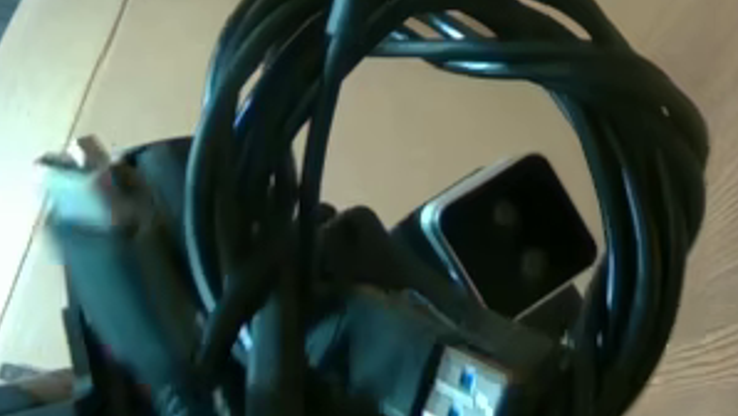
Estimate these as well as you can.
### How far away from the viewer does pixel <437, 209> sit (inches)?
9.9 in

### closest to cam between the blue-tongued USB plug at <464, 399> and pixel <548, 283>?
the blue-tongued USB plug at <464, 399>

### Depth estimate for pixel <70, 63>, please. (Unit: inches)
37.8 in

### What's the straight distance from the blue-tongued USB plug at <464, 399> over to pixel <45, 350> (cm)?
81.4 cm

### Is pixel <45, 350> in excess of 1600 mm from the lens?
no

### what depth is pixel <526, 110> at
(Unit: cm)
100.9 cm

